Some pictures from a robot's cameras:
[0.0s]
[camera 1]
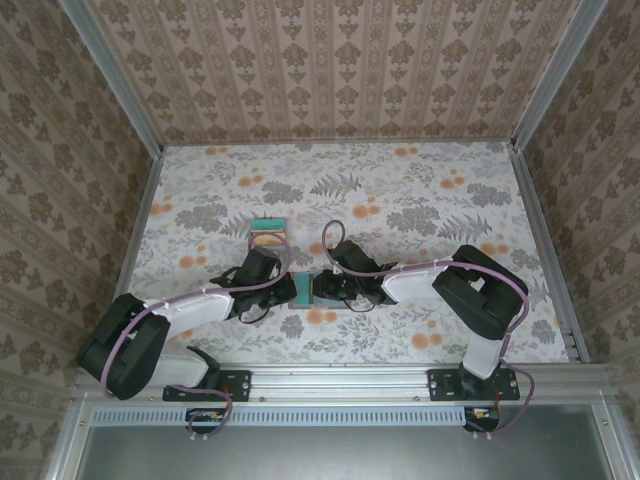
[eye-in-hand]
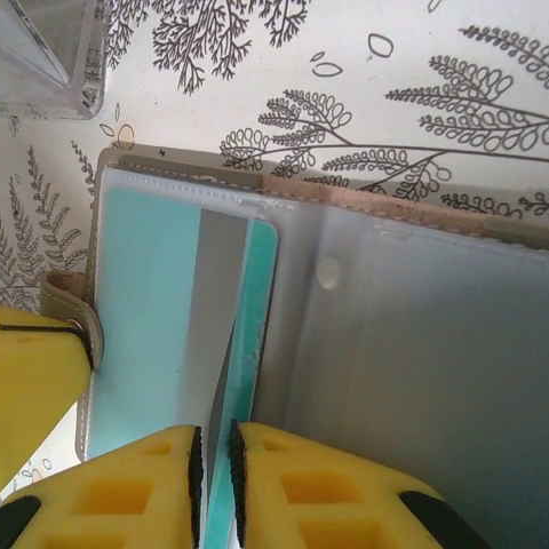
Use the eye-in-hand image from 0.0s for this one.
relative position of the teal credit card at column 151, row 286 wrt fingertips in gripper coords Left 15 mm, up 24 mm and forward 26 mm
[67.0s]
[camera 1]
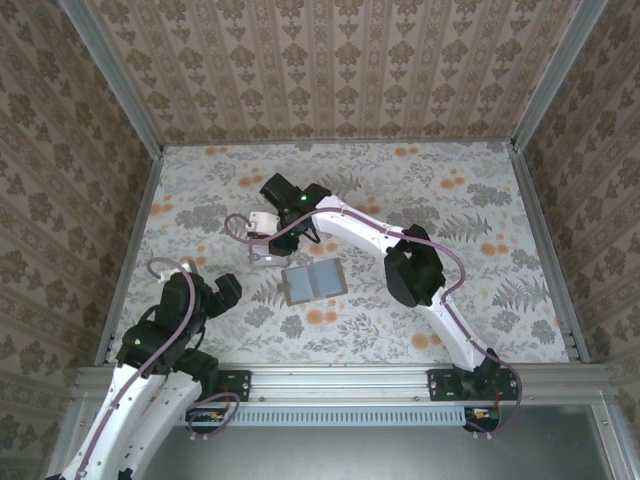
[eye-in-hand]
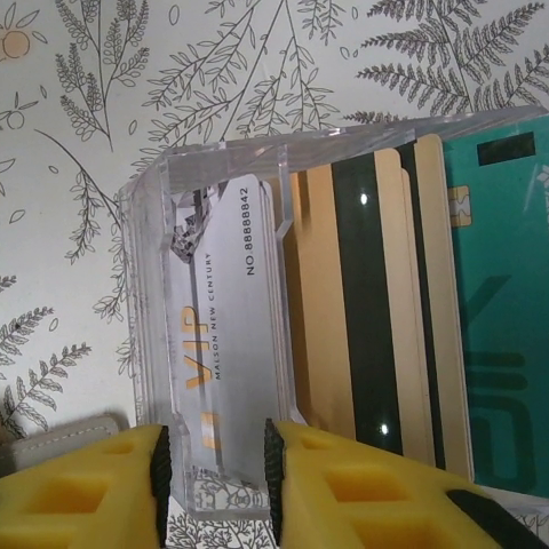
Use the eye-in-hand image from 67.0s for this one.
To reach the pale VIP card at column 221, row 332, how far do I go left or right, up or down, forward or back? Right 2 mm, up 1 mm and forward 42 mm
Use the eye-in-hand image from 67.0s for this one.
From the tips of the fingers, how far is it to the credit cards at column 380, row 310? ~55 mm
